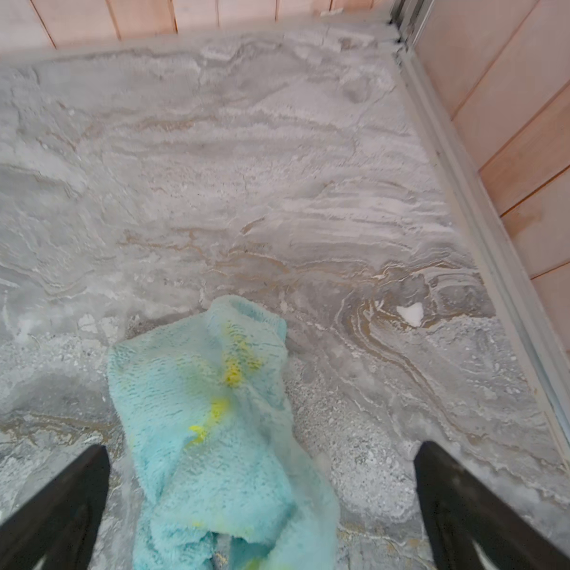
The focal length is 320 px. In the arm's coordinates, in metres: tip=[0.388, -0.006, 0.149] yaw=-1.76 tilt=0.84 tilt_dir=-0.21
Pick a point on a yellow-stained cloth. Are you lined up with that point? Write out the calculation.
Yellow-stained cloth: pixel (222, 434)
Spot straight below the gripper: (272, 444)
Offset right in the picture ~ -0.026 m
Offset up in the picture ~ 0.004 m
Picture right, in the arm's axes = (cos(yaw), sin(yaw)) = (cos(-1.76), sin(-1.76)) = (-0.188, -0.982)
Picture up, in the arm's axes = (-sin(yaw), cos(yaw)) = (0.982, -0.188)
Move = offset right * picture right + offset up * picture up = -0.026 * (-0.188, -0.982) + 0.004 * (0.982, -0.188) = (0.009, 0.025) m
New position = tip + move = (0.388, -0.006) + (0.009, 0.025) = (0.397, 0.019) m
Length of the move = sqrt(0.009**2 + 0.025**2) = 0.027 m
Lined up (within 0.02 m)? 0.027 >= 0.02, so no
